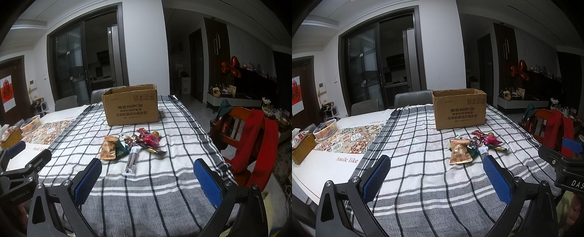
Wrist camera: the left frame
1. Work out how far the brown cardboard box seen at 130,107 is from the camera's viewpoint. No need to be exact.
46 centimetres
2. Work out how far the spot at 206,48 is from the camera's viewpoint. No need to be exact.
188 centimetres
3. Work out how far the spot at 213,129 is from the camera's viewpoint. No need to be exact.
54 centimetres
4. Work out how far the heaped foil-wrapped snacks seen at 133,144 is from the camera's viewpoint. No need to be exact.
36 centimetres
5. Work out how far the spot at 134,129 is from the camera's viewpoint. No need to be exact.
46 centimetres
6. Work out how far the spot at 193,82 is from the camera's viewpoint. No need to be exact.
310 centimetres
